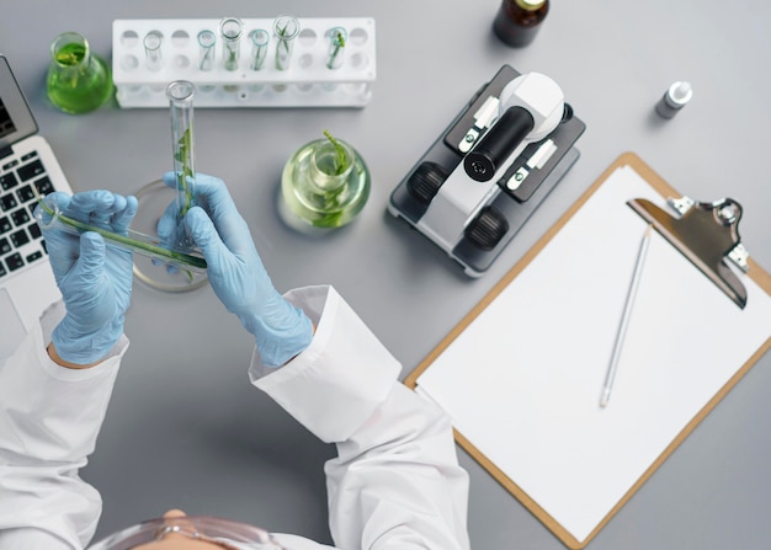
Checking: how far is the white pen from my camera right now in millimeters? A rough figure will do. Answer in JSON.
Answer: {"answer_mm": 1207}
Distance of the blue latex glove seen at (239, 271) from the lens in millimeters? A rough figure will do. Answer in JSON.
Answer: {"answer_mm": 1058}
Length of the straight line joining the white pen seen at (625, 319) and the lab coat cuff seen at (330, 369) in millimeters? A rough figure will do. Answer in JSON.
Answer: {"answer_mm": 296}
